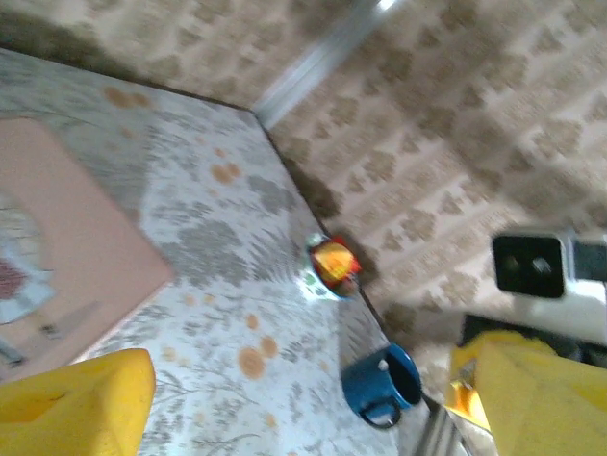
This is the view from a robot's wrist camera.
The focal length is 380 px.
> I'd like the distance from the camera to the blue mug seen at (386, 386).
Its depth is about 492mm.
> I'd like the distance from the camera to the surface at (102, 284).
Its depth is about 271mm.
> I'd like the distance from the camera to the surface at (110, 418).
Its depth is about 74mm.
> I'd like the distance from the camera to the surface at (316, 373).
Its depth is about 521mm.
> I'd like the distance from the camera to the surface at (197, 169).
Its depth is about 575mm.
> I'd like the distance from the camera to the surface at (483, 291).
Its depth is about 683mm.
